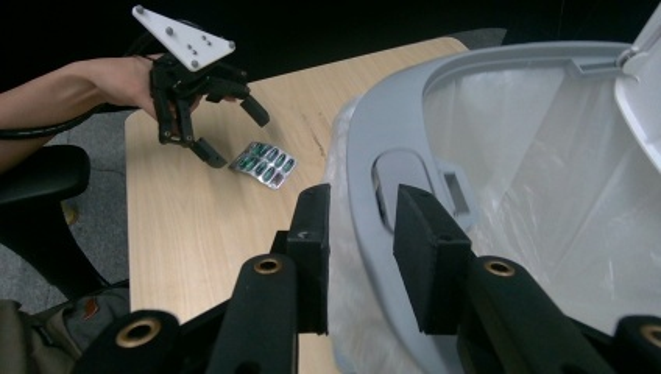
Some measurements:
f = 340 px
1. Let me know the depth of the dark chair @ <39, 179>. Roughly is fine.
0.40m
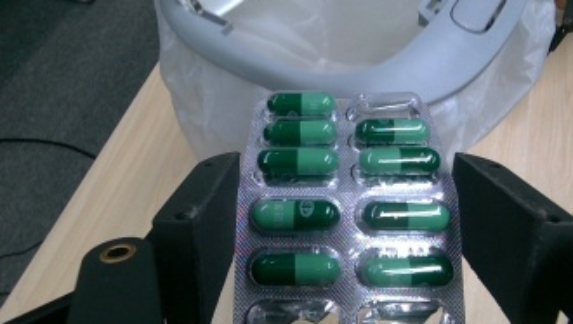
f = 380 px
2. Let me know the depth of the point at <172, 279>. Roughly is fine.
0.07m
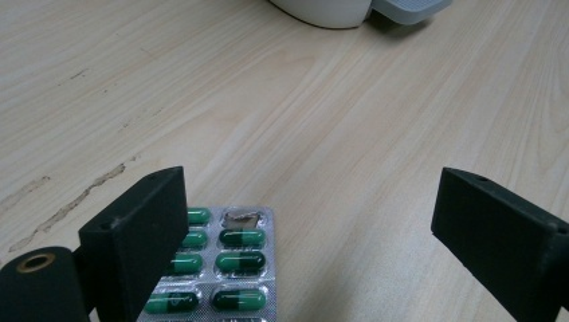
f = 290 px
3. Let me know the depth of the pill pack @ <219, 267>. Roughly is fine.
0.12m
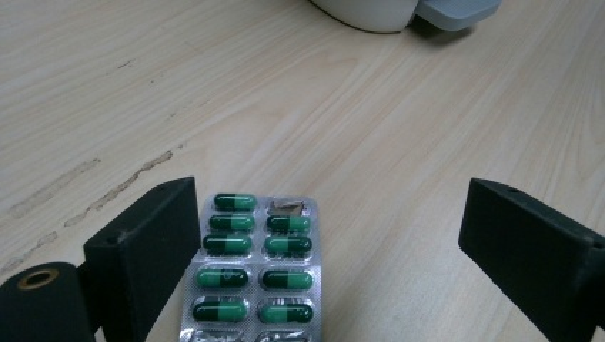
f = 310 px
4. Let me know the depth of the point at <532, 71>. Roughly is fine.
0.24m
